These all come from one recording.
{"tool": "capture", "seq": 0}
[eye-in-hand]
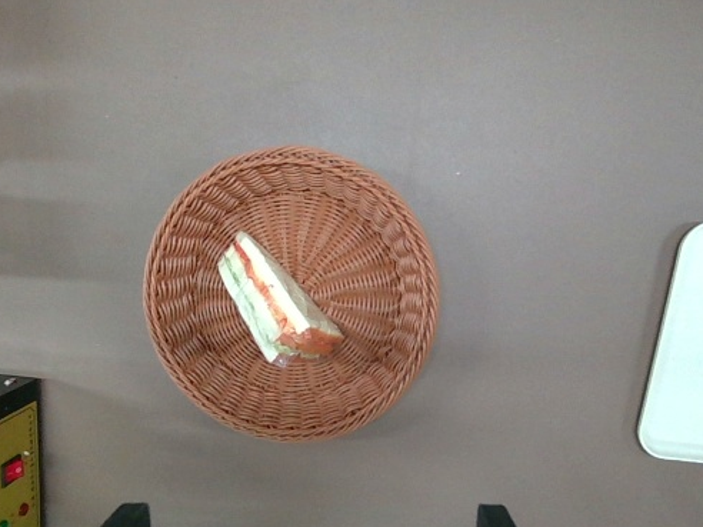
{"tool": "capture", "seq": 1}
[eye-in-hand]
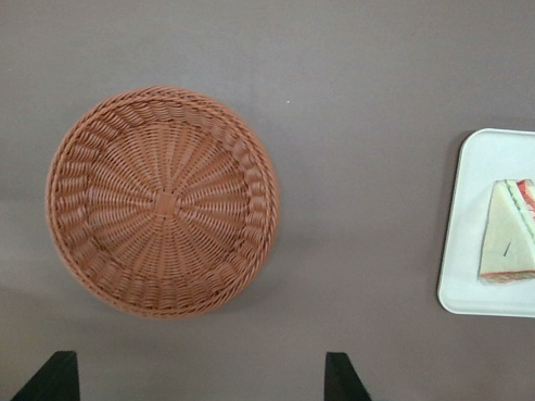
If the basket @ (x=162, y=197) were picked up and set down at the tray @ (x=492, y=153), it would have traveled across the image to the right.
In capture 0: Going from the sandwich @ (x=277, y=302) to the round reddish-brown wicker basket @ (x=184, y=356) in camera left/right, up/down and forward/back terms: 11.1cm left, 5.2cm down and 8.6cm forward.
